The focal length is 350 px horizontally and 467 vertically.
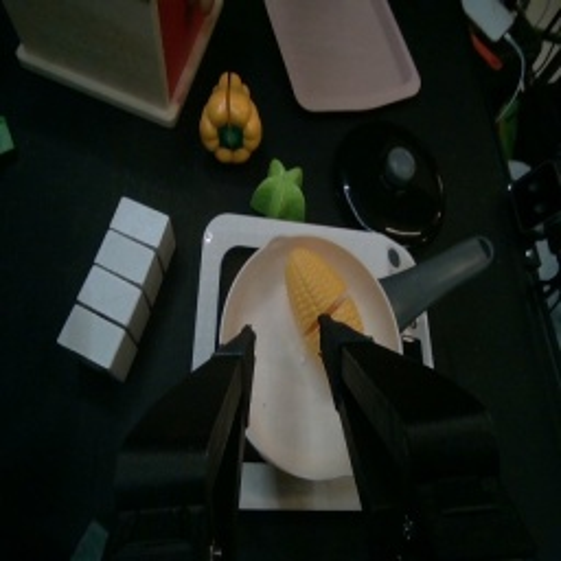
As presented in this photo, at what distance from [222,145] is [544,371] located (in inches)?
12.25

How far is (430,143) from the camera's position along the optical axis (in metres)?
0.348

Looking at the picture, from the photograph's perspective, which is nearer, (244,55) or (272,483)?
(272,483)

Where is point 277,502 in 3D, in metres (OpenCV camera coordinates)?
(-0.003, 0.100, 0.208)

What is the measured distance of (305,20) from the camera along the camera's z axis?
367 mm

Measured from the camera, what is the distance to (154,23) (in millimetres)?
240

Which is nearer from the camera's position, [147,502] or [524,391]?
[147,502]

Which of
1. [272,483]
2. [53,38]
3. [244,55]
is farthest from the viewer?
[244,55]

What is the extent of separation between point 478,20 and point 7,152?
0.771 m

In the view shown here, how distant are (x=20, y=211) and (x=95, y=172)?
0.058 meters

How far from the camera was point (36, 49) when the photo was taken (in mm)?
285

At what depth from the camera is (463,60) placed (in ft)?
1.283

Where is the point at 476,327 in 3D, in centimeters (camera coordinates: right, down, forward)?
(16.8, 2.8, 29.5)

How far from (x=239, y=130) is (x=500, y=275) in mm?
255

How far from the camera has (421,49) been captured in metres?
0.386

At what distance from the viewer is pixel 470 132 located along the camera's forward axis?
0.361m

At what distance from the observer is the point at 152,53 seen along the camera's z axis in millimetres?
258

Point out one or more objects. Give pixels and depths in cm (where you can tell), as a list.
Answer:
- pink tray (342,47): 36.4 cm
- black round lid (404,178): 30.4 cm
- yellow pepper (231,119): 27.9 cm
- white square stove plate (235,255): 25.2 cm
- green pepper (275,191): 27.9 cm
- pan (312,356)
